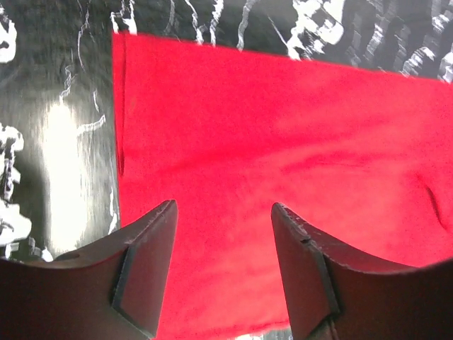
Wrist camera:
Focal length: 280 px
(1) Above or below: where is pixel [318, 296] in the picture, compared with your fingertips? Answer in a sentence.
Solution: In the picture, pixel [318, 296] is below the fingertips.
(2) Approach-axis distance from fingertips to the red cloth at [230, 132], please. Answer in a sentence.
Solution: Measured along the approach axis, the fingertips are short of the red cloth at [230, 132] by 12.9 centimeters.
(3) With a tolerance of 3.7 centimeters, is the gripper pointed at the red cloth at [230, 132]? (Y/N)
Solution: N
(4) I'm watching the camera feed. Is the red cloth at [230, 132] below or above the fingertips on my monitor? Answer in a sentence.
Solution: The red cloth at [230, 132] appears above the fingertips in the 2D image.
